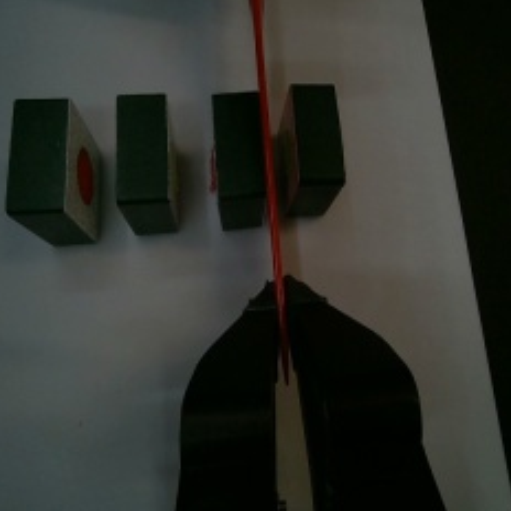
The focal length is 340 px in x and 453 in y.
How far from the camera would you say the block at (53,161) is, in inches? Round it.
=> 5 inches
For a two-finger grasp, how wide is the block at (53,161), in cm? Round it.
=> 4 centimeters
